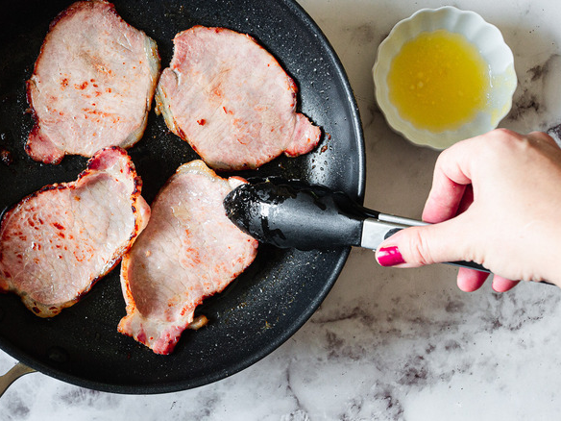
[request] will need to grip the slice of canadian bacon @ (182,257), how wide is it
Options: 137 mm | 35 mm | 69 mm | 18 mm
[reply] 69 mm
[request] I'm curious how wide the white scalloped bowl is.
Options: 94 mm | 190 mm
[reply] 94 mm
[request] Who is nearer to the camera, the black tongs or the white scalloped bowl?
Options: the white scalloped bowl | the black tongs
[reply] the black tongs
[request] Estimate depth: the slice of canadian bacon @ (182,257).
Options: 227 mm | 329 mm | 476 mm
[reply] 476 mm
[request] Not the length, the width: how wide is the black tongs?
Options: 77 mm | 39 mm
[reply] 39 mm
